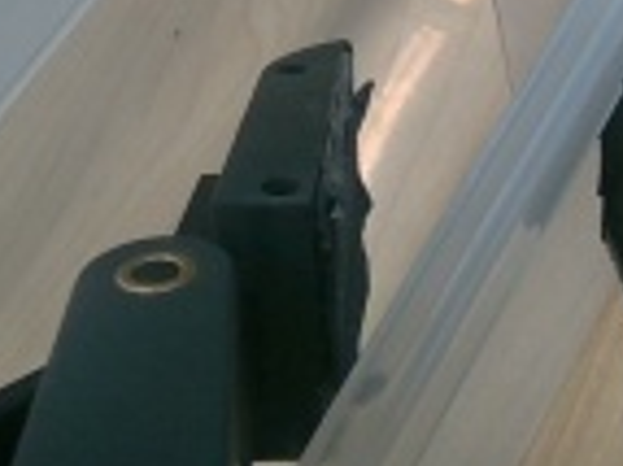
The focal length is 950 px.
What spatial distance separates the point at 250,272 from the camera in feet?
0.27

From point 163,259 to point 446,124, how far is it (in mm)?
125

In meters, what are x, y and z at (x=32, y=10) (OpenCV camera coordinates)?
(-0.068, -0.055, 0.238)

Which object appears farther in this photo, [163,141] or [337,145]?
[163,141]

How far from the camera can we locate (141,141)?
21.5 cm

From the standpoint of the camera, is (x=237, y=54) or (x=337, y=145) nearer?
(x=337, y=145)

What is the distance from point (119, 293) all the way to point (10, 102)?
0.17 meters

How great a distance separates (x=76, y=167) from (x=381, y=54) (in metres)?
0.07

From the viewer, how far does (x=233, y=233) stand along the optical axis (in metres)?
0.08

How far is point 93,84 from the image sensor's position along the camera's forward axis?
0.738ft

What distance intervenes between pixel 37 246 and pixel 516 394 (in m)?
0.11

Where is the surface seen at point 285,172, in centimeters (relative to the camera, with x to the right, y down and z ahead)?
(-0.2, -0.6, 8.6)

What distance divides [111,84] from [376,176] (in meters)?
0.07

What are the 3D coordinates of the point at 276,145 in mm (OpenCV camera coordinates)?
(-3, -8, 91)

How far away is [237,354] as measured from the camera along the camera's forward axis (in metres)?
0.07

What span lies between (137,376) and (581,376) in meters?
0.12

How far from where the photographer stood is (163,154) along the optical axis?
212mm

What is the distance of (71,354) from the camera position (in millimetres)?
70

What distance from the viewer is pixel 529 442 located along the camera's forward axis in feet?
0.55

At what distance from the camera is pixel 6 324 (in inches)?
8.13
